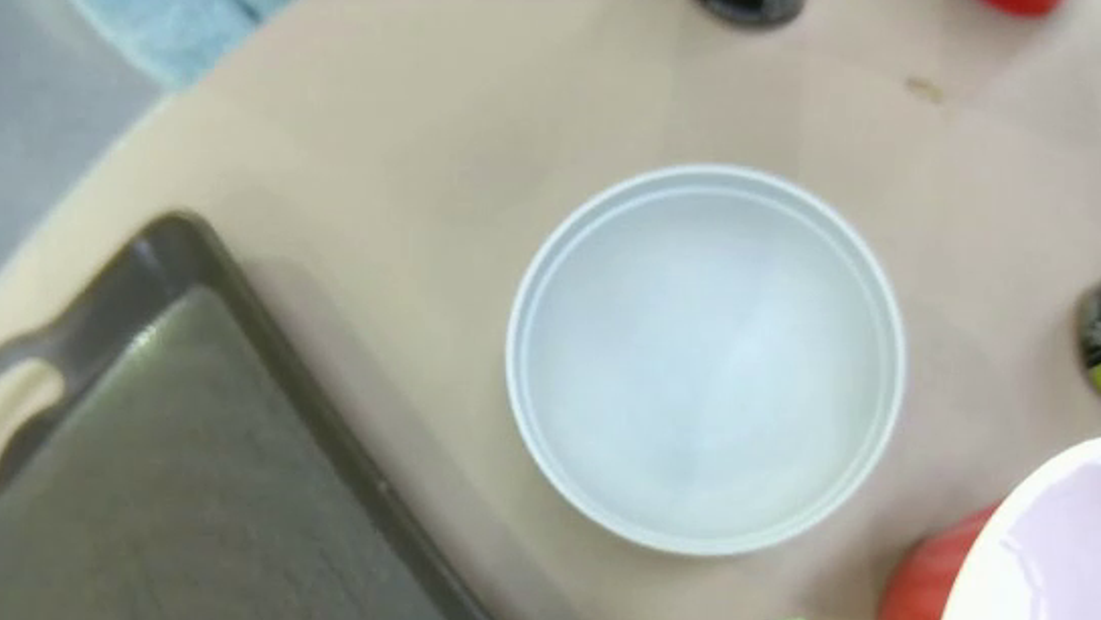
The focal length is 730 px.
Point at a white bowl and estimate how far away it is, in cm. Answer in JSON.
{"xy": [707, 361], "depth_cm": 24.2}
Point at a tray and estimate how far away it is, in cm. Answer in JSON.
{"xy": [118, 614], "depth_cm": 25.4}
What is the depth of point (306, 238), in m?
0.280
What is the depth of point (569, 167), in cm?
26.8
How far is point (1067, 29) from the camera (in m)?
0.248
